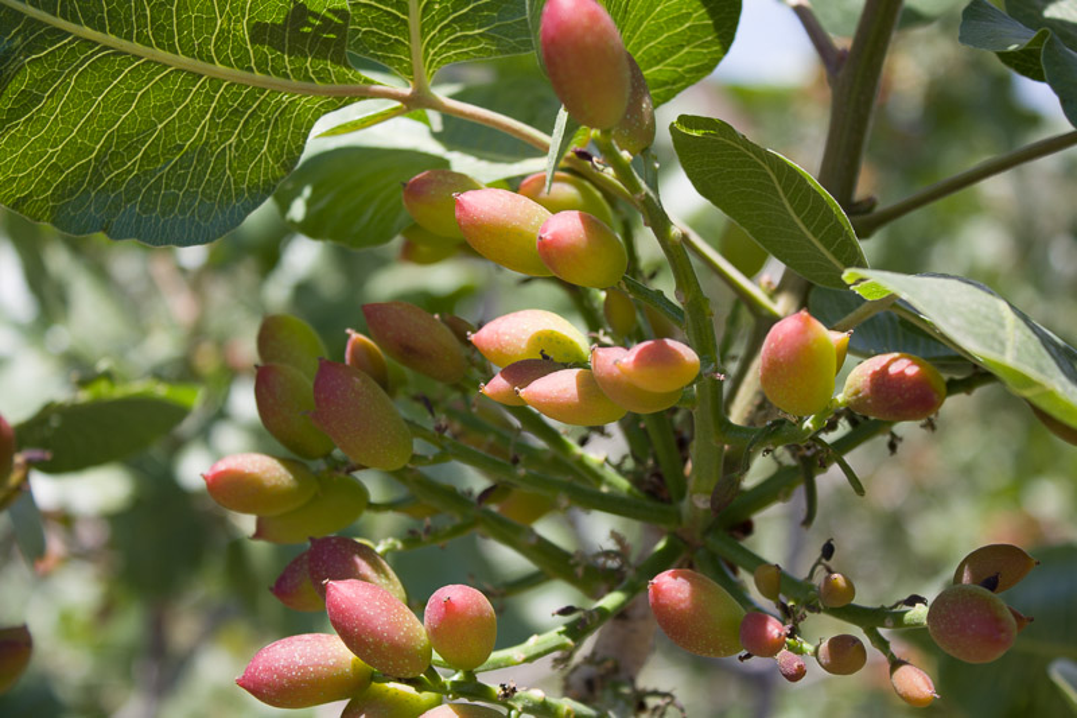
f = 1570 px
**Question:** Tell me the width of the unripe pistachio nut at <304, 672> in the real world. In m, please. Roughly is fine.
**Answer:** It measures about 0.01m.

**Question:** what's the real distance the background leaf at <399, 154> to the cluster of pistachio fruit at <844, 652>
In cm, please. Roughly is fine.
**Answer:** They're about 14cm apart.

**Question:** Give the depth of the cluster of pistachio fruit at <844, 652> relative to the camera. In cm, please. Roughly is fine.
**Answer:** Its depth is about 23cm.

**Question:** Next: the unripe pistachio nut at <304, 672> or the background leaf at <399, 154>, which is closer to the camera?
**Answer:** The nearer one is the unripe pistachio nut.

